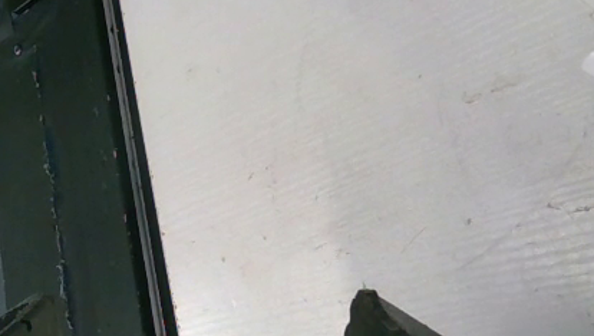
What's the z-distance of the point at (0,69) from the camera? about 46.8 centimeters
Please give distance of the point at (373,122) from the point at (141,26). about 17.7 centimeters
For this image, determine the depth of the point at (335,23). about 33.7 centimeters
